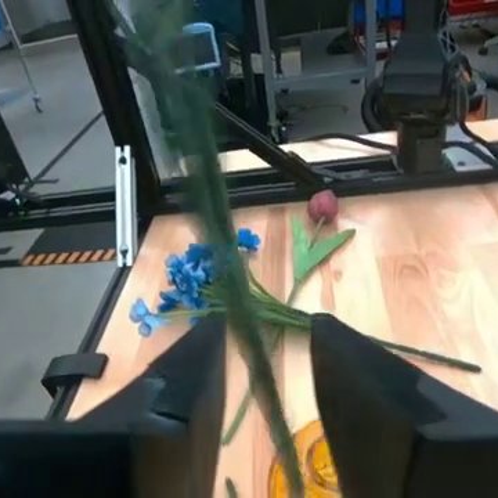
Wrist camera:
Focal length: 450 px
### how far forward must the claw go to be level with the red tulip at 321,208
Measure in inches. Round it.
16

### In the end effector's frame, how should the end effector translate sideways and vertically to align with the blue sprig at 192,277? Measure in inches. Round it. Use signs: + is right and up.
(-2, -5)

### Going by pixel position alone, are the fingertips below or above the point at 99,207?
below

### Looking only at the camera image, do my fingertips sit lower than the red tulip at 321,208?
yes

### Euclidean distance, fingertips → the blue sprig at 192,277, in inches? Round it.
13

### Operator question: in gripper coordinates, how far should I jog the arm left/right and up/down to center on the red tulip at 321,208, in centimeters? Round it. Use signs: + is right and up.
(10, -8)

